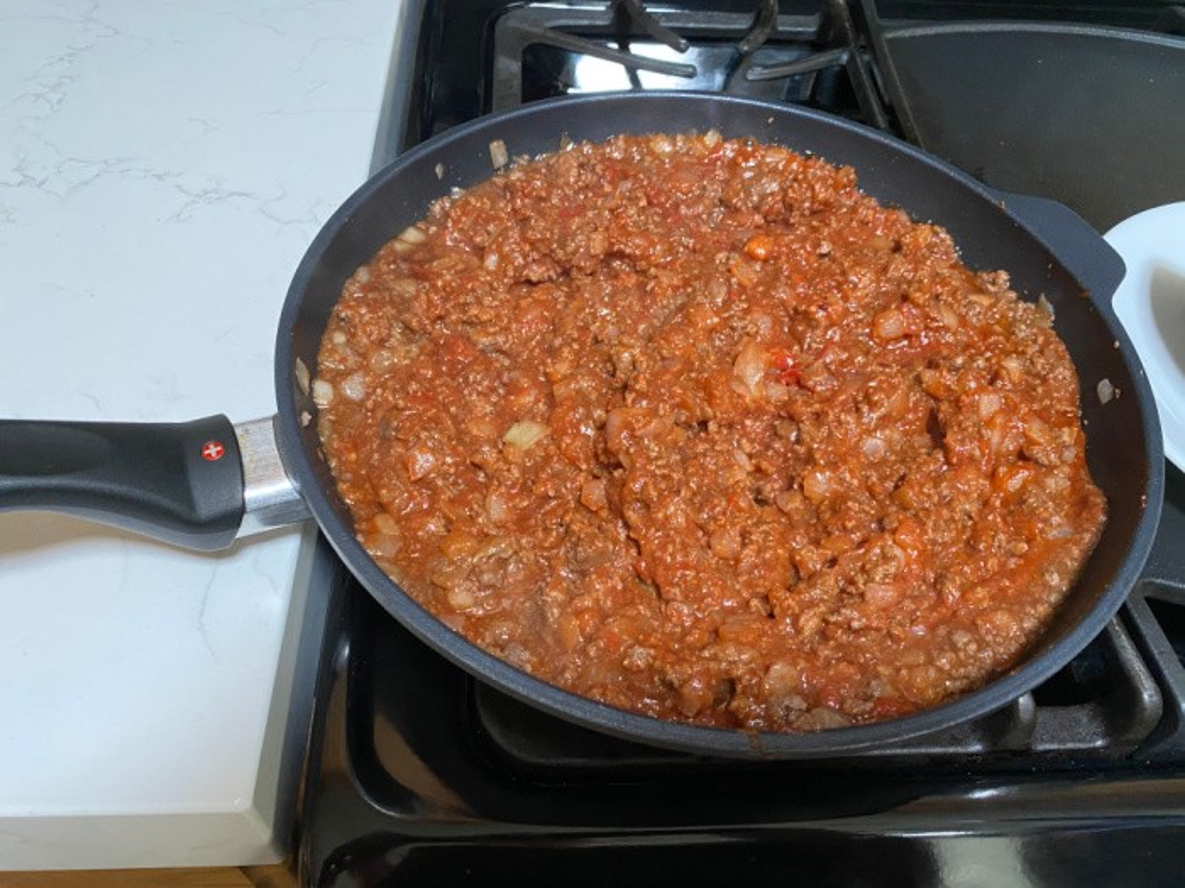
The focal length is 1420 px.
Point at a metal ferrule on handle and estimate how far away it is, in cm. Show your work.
Location: (266, 481)
Edges: (254, 420), (275, 526)
Size in pixels = sqrt((275 - 254)**2 + (526 - 420)**2) = 108 px
Actual size ~ 3.7 cm
Depth = focal length * actual size / size in pixels = 1420 * 3.7 / 108 = 48.6 cm
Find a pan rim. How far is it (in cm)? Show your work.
Location: (635, 721)
Edges: (276, 369), (1096, 633)
Size in pixels = sqrt((1096 - 276)**2 + (633 - 369)**2) = 861 px
Actual size ~ 27.1 cm
Depth = focal length * actual size / size in pixels = 1420 * 27.1 / 861 = 44.7 cm
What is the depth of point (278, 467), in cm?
48.0
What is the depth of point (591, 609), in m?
0.516
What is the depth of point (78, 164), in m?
0.656
